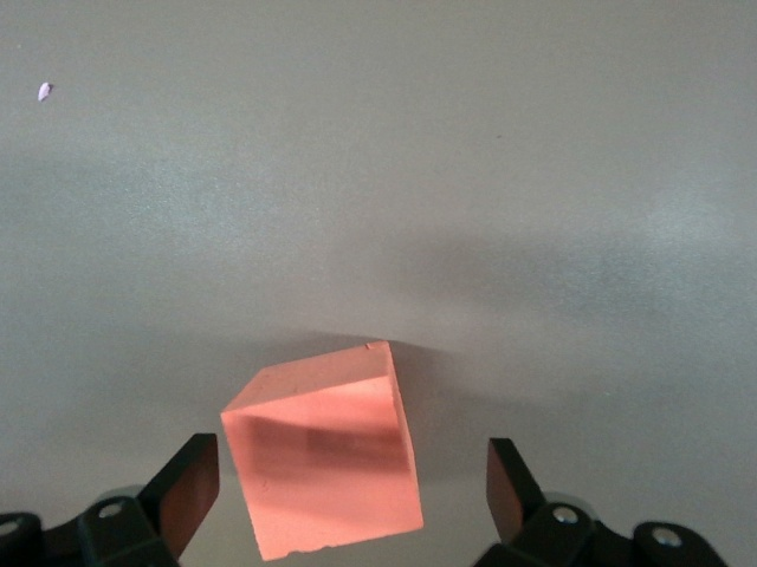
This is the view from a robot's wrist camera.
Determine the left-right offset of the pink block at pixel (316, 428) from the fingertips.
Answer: left by 0.5 inches
